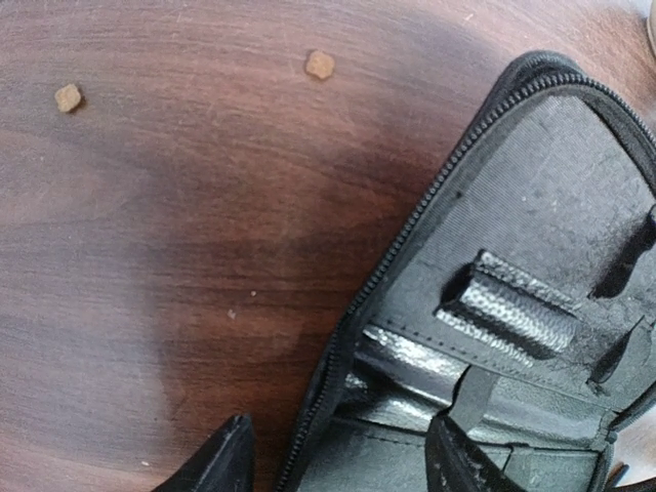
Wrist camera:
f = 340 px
**Question:** Between the point at (264,402) and the point at (554,459), which is at greater depth?
**Answer:** The point at (554,459).

**Question:** Work out how far the point at (554,459) is from the point at (379,80). I need it in m.
**Answer:** ~0.190m.

**Question:** Compare the depth of the point at (562,466) and the point at (379,80). Which is farther?
**Answer:** The point at (562,466).

**Question:** What's the camera's distance to the point at (589,141) (m)?
**Answer:** ~0.070m.

**Question:** Could you tell me how far apart the point at (589,141) and the point at (264,402) really are (m)?
**Answer:** ~0.120m.

**Question:** Report the depth value at the point at (62,384). I need it in m.
**Answer:** ~0.081m.

